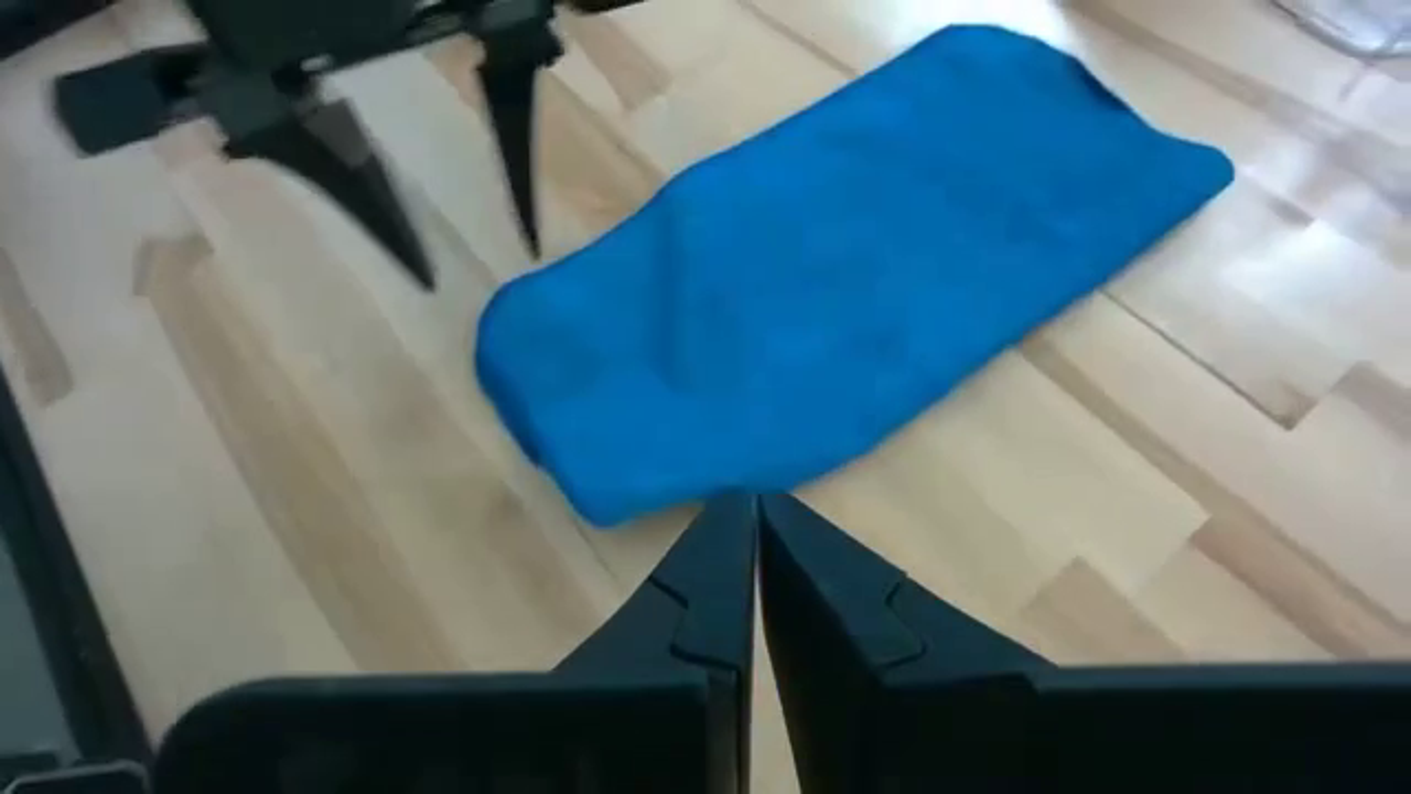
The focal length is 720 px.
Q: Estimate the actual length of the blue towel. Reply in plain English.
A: The physical length of the blue towel comes to roughly 0.288 m.
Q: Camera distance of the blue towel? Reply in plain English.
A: The depth of the blue towel is 0.278 m.
